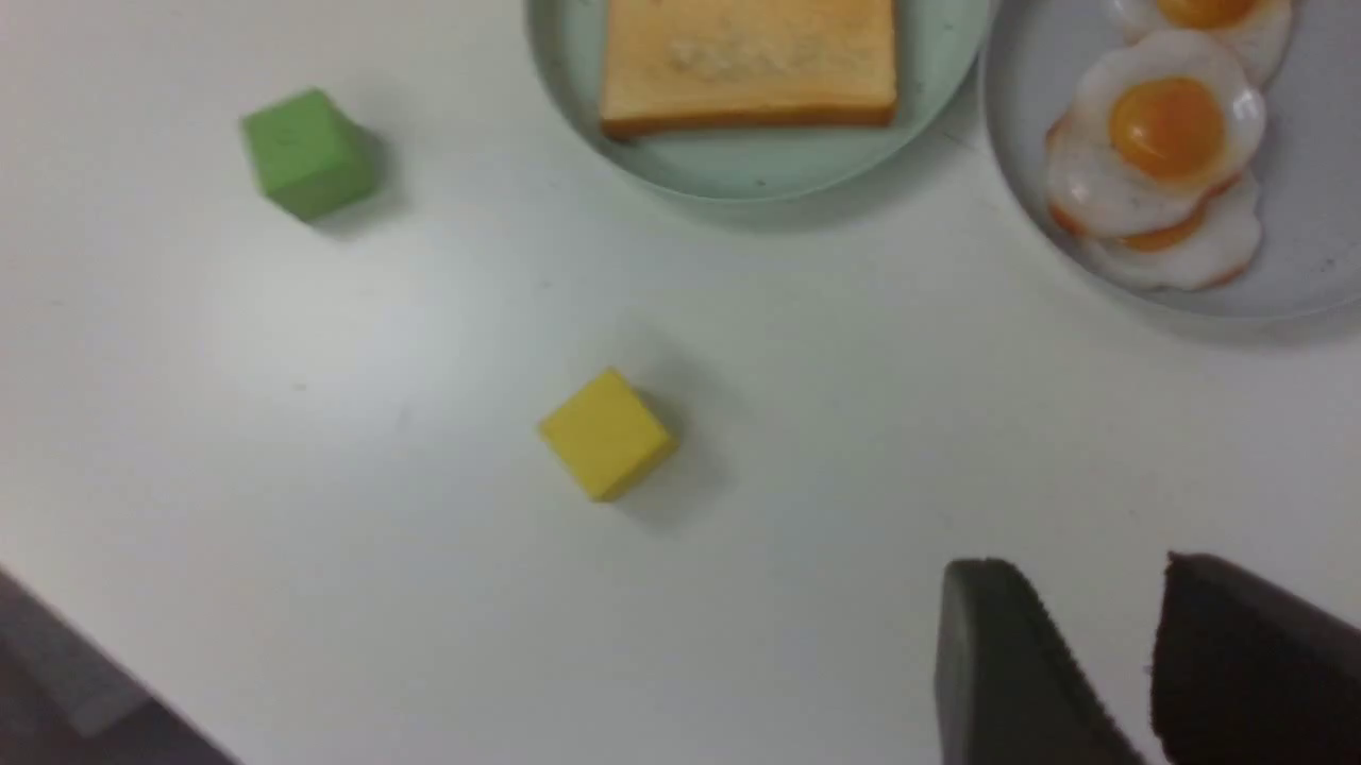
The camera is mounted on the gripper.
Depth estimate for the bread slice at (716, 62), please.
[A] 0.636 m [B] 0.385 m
B
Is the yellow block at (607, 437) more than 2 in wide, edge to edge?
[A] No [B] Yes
A
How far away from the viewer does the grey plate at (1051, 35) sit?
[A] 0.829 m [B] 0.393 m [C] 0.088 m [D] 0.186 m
B
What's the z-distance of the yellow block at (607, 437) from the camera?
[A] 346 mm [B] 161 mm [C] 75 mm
A
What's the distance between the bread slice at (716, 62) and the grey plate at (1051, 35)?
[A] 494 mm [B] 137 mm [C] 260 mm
B
